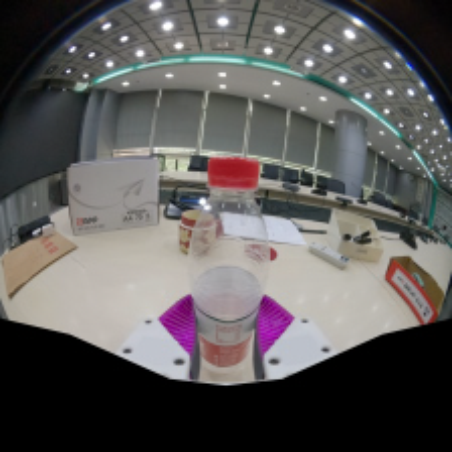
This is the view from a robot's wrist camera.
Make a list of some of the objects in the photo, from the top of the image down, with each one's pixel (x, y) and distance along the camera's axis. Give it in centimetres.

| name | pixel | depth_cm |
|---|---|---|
| black office chair | [196, 162] | 447.7 |
| black office chair | [271, 172] | 483.3 |
| black office chair | [289, 174] | 513.3 |
| black office chair | [305, 176] | 535.8 |
| black office chair | [321, 182] | 558.9 |
| black office chair | [333, 184] | 305.8 |
| white cardboard box | [105, 194] | 42.8 |
| paper cup | [190, 216] | 40.7 |
| open beige box | [340, 222] | 53.9 |
| white power strip | [317, 249] | 47.7 |

